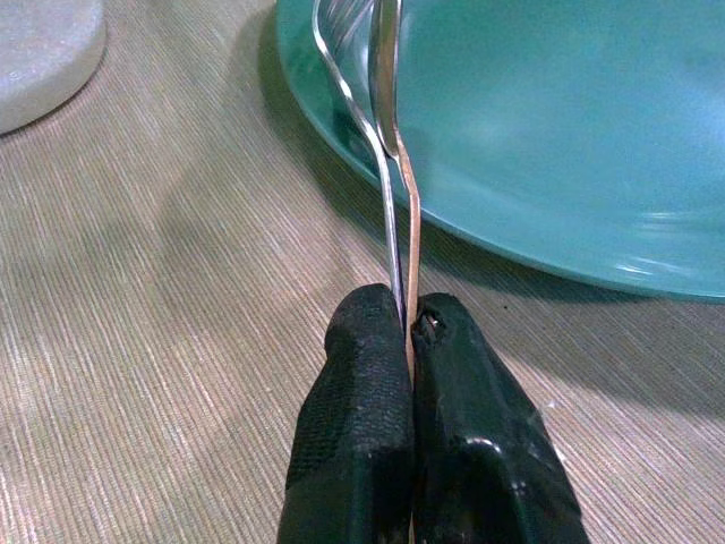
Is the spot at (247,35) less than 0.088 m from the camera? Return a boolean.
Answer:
false
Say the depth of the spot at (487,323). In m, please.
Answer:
0.122 m, roughly.
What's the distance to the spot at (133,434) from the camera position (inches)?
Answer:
I'd say 4.5 in.
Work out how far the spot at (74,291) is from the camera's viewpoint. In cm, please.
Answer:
About 13.2 cm.
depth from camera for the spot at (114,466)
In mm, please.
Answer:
About 110 mm from the camera.
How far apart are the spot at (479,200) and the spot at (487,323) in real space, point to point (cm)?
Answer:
I'd say 3.3 cm.
